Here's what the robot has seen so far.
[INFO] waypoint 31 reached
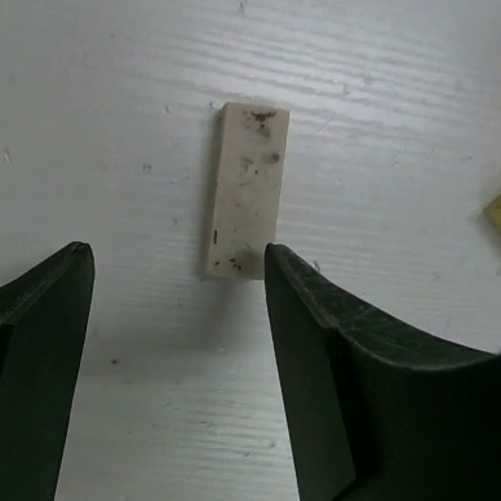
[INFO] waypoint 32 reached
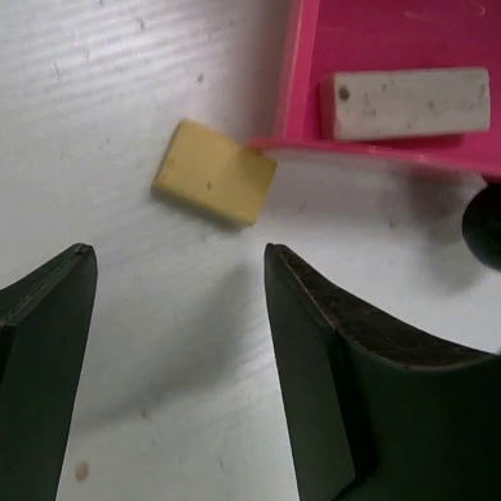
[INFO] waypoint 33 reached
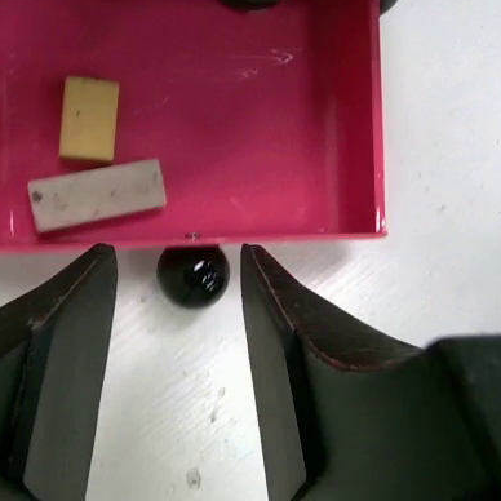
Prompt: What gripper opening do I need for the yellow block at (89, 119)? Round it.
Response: about 2 centimetres

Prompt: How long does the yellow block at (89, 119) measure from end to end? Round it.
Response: about 3 centimetres

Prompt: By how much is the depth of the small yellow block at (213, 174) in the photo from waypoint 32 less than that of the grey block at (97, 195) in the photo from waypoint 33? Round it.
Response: 6 centimetres

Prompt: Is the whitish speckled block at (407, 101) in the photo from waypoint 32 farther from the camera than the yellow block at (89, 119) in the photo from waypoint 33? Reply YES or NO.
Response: NO

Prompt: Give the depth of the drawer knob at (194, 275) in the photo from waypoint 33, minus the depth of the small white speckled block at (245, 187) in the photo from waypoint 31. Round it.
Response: 5 centimetres

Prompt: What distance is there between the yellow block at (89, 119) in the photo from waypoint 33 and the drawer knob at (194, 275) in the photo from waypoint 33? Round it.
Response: about 8 centimetres

